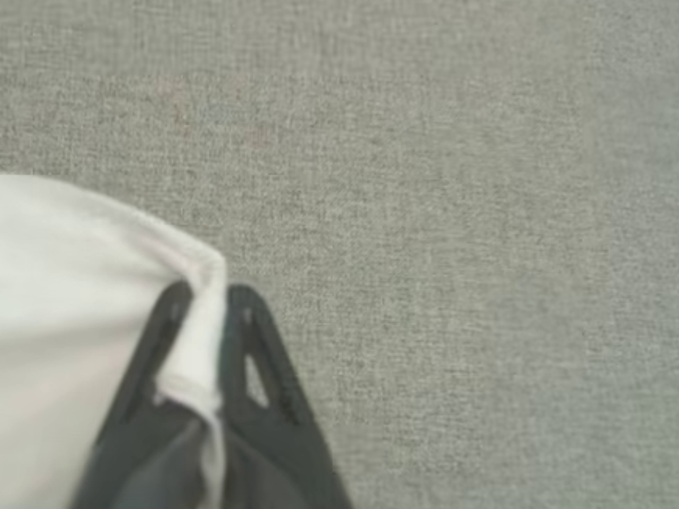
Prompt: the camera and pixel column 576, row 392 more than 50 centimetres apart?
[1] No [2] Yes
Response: [1]

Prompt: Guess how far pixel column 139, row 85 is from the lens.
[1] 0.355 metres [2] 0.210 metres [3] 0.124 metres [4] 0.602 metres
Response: [2]

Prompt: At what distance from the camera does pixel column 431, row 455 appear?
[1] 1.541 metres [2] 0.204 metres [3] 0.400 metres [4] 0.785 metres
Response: [2]

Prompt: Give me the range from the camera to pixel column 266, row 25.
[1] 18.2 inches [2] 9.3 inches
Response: [2]

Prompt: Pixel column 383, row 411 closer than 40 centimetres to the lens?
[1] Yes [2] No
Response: [1]

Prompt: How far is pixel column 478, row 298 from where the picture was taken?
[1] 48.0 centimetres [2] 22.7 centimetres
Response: [2]

